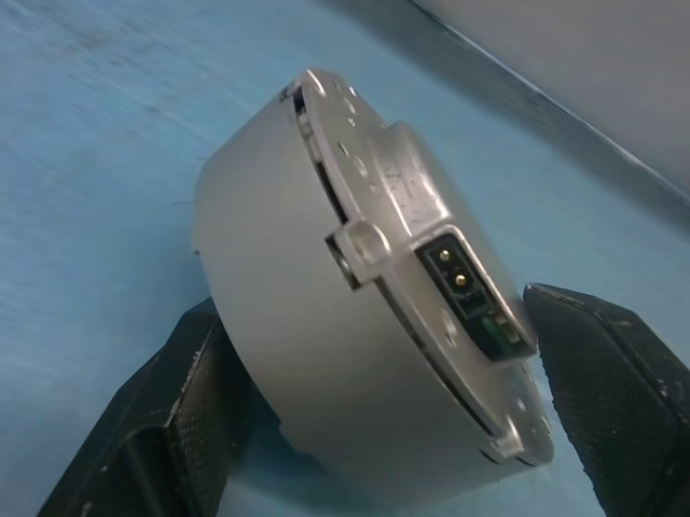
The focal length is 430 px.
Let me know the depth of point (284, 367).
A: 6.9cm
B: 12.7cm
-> A
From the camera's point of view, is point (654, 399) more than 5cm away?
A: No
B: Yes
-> B
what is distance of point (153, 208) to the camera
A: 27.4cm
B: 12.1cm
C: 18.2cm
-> B
